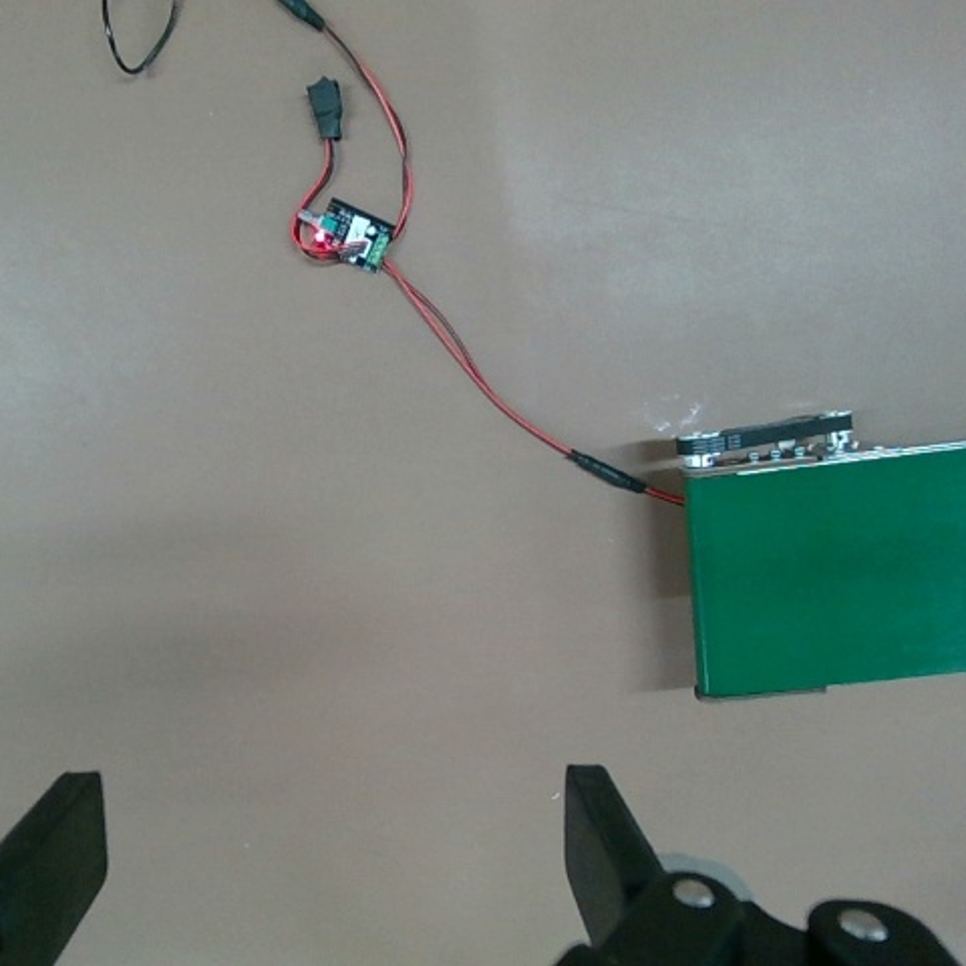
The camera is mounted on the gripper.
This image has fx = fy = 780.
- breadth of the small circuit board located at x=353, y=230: 0.03 metres
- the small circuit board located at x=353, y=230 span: 0.05 metres
